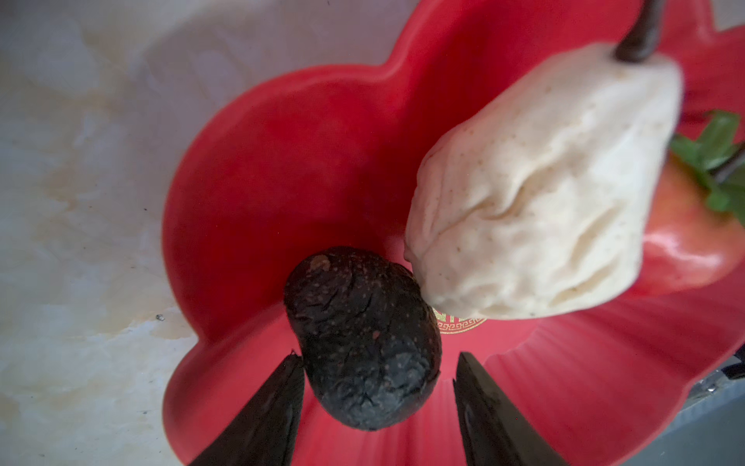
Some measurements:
Move the jaws to point at the cream pear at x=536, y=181: how far each way? (Unit: m) Positive means right and up.
Answer:
0.037, 0.069
I'm aiming for the red scalloped bowl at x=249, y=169: left or right from here?
Answer:
left
How far is the red scalloped bowl displaced vertically from the end effector's aim, in the end effector frame? (Unit: m) Positive means up.
Answer:
0.069
